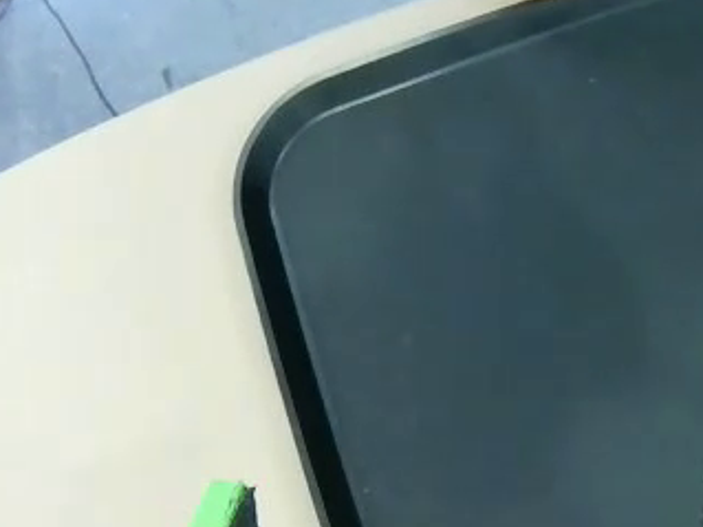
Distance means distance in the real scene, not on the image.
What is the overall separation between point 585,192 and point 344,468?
0.517 feet

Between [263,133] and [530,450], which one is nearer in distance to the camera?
[530,450]

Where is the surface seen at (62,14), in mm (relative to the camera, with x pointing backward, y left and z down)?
(-1615, 643, -534)

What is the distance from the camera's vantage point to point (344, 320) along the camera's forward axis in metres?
0.35

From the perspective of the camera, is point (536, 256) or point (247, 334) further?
point (247, 334)

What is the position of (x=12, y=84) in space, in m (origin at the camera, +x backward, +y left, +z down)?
(-1.597, 0.742, -0.378)

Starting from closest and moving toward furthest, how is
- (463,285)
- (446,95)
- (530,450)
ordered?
(530,450)
(463,285)
(446,95)

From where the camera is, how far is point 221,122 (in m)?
0.40

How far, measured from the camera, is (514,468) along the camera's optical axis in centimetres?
31.2

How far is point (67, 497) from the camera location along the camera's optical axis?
36.1 centimetres

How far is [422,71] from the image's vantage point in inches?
14.58

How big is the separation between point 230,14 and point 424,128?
1237 mm

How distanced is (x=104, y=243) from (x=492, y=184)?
194 millimetres

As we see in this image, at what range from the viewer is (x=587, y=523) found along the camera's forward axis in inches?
11.78

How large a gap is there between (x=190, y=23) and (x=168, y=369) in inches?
50.46

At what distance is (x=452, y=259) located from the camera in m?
0.34

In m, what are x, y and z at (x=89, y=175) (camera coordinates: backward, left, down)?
(-0.406, 0.140, -0.046)

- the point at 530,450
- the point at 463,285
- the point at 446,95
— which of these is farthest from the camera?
the point at 446,95

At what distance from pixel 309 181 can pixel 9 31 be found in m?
1.56

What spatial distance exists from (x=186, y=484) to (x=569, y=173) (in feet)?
0.72

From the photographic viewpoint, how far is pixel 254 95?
1.298 feet

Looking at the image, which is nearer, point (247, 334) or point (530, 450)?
point (530, 450)

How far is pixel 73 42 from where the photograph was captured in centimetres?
158.0
